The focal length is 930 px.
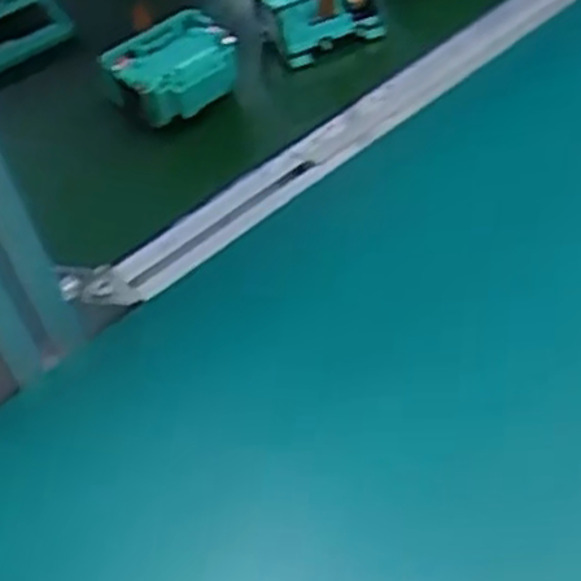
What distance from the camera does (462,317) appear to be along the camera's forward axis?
2.082ft

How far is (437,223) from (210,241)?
6.05 inches

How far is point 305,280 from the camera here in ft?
1.94

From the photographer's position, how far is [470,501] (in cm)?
67.9

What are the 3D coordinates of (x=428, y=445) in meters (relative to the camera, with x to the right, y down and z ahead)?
(0.099, 0.110, 0.666)

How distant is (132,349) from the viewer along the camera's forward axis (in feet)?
1.75

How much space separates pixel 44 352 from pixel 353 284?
213 mm

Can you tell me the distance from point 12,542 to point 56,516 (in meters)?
0.03

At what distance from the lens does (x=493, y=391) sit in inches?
26.15

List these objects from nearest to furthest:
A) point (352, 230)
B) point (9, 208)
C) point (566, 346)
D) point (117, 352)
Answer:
point (9, 208) → point (117, 352) → point (352, 230) → point (566, 346)

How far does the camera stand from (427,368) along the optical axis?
0.65 m

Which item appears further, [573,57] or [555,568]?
[555,568]

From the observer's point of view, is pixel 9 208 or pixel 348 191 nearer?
pixel 9 208

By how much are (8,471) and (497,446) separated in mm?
345

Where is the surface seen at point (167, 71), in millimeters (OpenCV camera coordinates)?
(-78, -139, 586)

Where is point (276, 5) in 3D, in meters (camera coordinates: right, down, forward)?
(-0.009, -0.193, 0.621)

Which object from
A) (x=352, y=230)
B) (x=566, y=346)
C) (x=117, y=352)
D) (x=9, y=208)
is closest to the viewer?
(x=9, y=208)

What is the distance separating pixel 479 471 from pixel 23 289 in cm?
37.7

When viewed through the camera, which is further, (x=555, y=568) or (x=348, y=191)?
(x=555, y=568)

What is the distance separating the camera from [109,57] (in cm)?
60.0

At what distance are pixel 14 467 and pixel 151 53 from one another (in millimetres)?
269

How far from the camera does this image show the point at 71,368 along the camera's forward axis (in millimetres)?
502

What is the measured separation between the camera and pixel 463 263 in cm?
61.5
